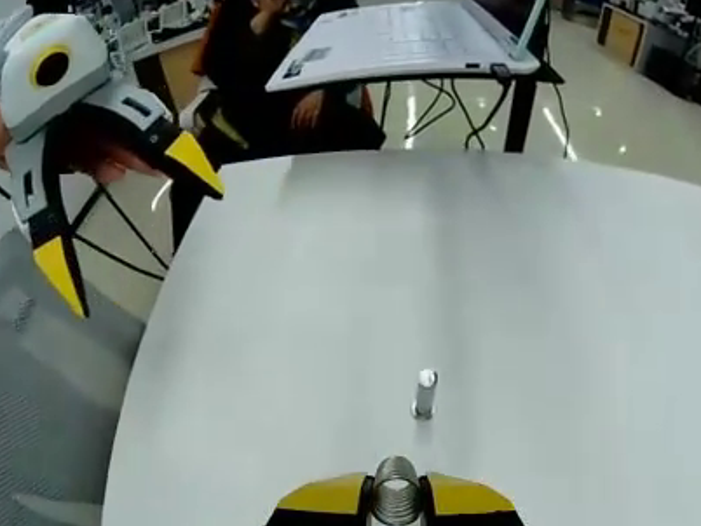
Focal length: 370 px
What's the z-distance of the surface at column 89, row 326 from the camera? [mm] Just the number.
278

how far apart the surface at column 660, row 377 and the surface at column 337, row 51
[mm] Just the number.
457

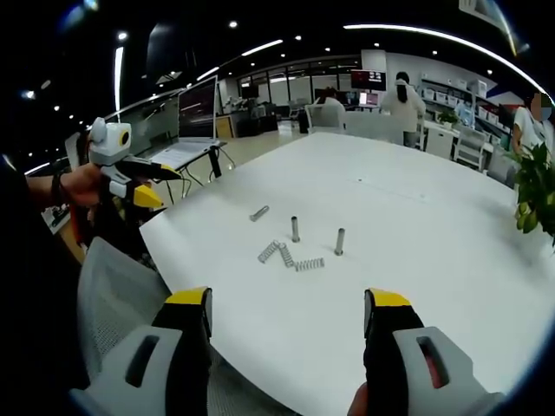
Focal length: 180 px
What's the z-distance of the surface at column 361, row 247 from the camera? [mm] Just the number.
336

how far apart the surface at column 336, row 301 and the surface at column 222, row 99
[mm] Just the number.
6395

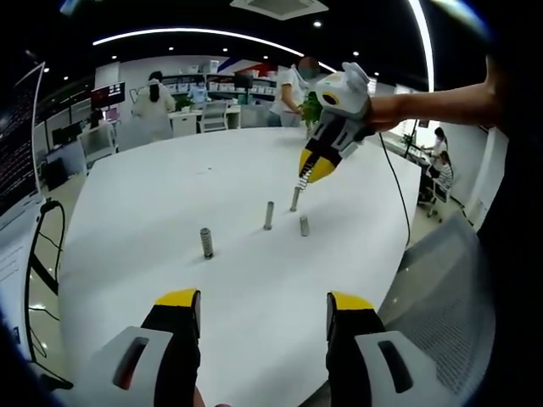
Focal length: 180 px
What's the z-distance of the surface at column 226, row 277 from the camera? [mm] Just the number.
250

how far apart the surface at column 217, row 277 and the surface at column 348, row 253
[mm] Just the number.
239

